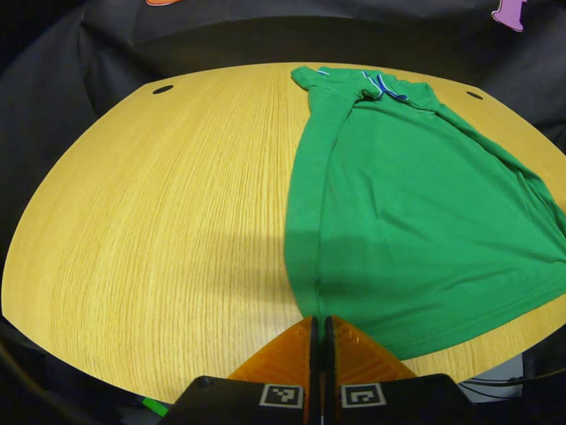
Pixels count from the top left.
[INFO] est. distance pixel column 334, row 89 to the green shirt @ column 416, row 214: 0.26 m
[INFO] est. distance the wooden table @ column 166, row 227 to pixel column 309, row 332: 0.15 m
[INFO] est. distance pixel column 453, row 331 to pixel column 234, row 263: 0.17 m
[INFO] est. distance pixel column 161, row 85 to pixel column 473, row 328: 0.78 m
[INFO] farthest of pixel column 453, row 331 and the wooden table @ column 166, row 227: the wooden table @ column 166, row 227
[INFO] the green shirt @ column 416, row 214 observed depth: 0.16 m
